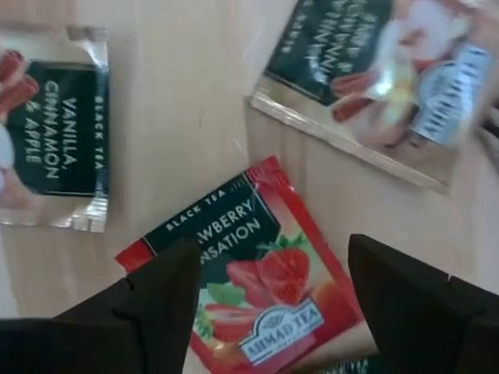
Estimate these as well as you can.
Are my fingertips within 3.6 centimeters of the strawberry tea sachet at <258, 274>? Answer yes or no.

Yes

